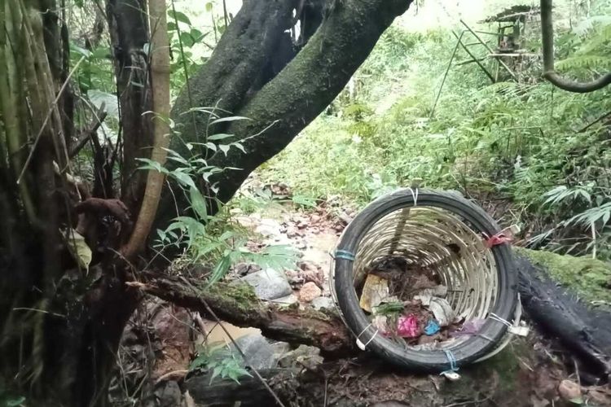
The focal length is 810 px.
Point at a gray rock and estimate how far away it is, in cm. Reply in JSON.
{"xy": [268, 284], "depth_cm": 385.1}
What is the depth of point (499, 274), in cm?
266.1
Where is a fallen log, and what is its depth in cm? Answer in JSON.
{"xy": [255, 312], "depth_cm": 246.7}
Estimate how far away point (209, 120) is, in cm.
246.7
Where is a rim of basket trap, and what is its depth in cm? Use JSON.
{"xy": [432, 355], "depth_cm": 256.4}
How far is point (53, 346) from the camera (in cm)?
221.6
